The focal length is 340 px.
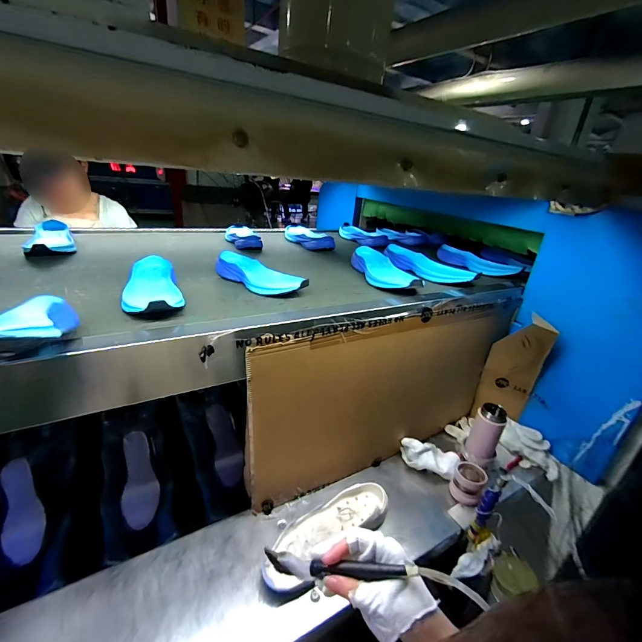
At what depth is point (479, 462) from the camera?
835mm

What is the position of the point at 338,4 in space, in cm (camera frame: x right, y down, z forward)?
(3.8, -66.8, 71.3)

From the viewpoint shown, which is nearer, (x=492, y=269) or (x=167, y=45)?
(x=167, y=45)

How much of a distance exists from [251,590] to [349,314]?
1.655ft

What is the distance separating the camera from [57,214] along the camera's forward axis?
1.349 metres

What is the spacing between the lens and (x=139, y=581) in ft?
1.876

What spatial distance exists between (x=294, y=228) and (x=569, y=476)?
3.706ft

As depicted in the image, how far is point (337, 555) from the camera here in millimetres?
352

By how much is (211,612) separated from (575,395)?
914 millimetres

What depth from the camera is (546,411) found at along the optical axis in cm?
91.2

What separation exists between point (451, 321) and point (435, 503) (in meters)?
0.418

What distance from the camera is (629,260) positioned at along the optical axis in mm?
728

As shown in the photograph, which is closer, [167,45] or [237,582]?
[167,45]

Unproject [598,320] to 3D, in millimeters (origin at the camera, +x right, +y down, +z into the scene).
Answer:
(645, -2, 784)

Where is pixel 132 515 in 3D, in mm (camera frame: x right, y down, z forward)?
(-396, 410, 710)

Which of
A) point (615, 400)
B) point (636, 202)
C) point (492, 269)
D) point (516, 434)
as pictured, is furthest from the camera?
point (492, 269)

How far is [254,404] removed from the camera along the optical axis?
0.582 m

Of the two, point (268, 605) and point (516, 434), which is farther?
point (516, 434)

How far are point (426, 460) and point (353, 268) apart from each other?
52.5 centimetres

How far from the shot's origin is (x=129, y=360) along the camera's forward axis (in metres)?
0.864

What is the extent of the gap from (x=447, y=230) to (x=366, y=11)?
699 millimetres

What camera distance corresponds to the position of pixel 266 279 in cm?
70.3

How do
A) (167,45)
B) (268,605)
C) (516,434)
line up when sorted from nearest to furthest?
1. (167,45)
2. (268,605)
3. (516,434)
